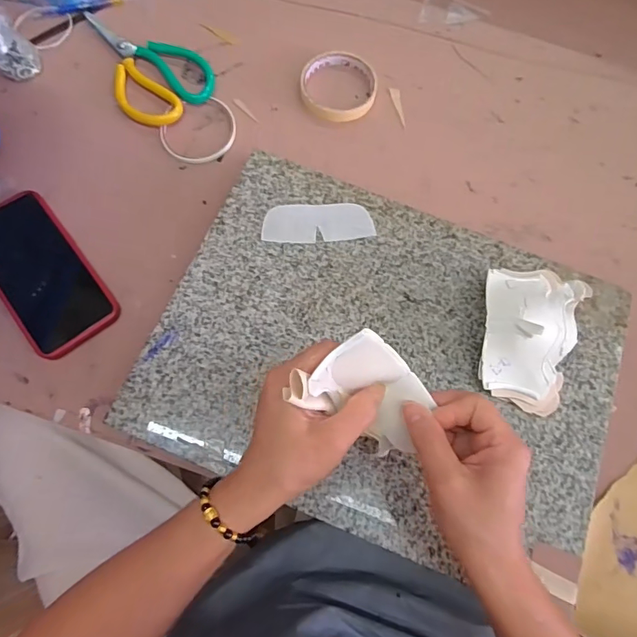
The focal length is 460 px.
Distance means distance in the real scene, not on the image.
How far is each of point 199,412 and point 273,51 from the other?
0.421 meters

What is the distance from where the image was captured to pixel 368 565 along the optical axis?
0.491 meters

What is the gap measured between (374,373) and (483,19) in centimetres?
53.3

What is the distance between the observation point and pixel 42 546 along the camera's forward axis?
45.8 centimetres

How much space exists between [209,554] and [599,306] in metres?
0.398

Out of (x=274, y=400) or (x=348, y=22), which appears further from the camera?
(x=348, y=22)

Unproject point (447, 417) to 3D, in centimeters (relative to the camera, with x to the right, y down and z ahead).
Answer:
(8.5, 6.5, 30.2)

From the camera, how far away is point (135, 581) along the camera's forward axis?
301 mm

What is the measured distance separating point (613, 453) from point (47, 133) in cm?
64.4

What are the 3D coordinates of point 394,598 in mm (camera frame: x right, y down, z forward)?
(78, 288, 472)

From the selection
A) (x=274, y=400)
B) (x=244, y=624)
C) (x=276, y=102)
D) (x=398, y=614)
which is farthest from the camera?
(x=276, y=102)

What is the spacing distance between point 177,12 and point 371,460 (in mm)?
557

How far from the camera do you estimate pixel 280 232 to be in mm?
440

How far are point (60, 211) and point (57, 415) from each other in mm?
203

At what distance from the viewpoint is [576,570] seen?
1.180 feet

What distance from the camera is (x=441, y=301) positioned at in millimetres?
427

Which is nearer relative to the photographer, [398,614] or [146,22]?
[398,614]

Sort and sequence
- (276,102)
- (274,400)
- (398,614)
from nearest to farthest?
(274,400), (398,614), (276,102)

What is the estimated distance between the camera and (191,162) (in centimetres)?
49.1

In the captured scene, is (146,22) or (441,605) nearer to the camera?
(441,605)

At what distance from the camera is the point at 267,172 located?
46.1 cm

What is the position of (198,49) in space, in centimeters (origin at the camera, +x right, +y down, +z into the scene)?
(-13.9, -31.2, 53.3)

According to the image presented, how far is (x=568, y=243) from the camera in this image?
48.1cm
